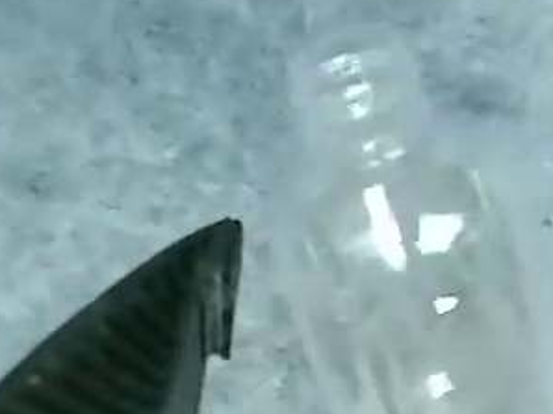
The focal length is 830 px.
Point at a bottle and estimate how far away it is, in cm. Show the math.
Pixel: (416, 297)
Opposite edges: (300, 341), (532, 258)
Apparent size = √((532 - 300)² + (341 - 258)²) = 246 px
Physical size ≈ 4.8 cm
Depth = focal length × physical size / apparent size = 830 × 4.8 / 246 = 16.2 cm
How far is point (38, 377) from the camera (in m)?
0.091
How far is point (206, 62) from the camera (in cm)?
14.3
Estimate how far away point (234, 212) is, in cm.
15.5
